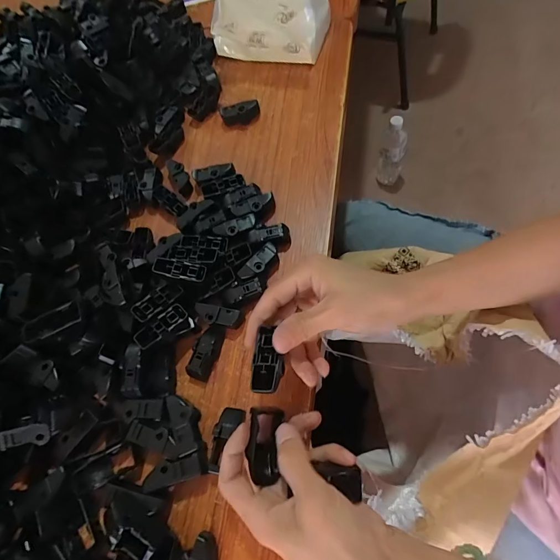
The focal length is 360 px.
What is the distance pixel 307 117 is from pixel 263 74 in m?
0.098

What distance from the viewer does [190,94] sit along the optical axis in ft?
1.479

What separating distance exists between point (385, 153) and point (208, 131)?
2.199 feet

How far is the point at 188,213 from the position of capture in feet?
1.247

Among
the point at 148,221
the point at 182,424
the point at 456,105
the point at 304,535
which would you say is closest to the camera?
the point at 304,535

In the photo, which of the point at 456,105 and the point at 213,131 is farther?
the point at 456,105

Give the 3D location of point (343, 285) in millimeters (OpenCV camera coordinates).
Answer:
(44, 4, 253)

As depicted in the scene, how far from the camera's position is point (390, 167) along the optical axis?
102.9 cm

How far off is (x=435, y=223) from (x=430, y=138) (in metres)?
0.807

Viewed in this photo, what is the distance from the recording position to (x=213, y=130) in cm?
44.0

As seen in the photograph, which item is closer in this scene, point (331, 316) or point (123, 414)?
point (331, 316)

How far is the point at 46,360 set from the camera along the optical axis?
311 millimetres

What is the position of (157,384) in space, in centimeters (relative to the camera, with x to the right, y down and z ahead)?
(-10.6, 9.0, 31.4)

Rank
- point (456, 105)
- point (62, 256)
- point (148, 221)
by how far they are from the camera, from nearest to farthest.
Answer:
point (62, 256)
point (148, 221)
point (456, 105)

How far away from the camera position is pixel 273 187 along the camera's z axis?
396 millimetres

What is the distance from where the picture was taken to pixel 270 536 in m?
0.218

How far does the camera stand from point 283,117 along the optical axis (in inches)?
17.06

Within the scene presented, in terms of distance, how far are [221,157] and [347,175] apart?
31.31 inches

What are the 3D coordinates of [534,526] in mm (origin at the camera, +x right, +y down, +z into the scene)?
(226, 219, 323)

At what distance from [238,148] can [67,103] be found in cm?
19.6

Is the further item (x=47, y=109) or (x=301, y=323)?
(x=47, y=109)

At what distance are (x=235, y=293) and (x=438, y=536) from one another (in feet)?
0.826

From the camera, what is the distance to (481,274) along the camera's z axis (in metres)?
0.284
